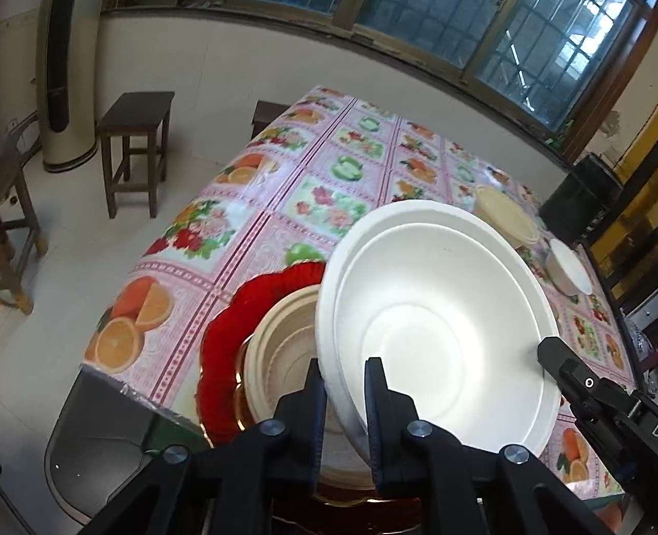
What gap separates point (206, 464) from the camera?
0.064 meters

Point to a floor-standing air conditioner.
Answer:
(64, 58)

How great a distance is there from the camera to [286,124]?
0.502 metres

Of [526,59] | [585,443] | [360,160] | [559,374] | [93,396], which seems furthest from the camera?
[526,59]

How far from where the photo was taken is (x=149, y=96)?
104.6 centimetres

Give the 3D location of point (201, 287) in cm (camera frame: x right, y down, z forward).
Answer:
(-10.4, 1.5, 24.2)

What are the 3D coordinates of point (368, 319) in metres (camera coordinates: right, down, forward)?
(0.019, 0.025, 0.150)

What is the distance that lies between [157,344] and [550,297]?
0.555 meters

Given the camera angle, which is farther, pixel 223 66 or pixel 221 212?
pixel 223 66

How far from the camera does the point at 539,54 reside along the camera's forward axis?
108.3 centimetres

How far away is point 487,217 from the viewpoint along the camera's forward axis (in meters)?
0.454

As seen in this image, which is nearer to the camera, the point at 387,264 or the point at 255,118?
the point at 387,264

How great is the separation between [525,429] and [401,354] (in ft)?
0.267

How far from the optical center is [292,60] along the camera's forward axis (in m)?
1.193

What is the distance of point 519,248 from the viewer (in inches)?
19.86

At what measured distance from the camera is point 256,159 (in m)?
0.396

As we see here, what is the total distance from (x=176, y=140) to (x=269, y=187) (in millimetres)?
1503

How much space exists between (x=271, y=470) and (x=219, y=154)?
1726mm
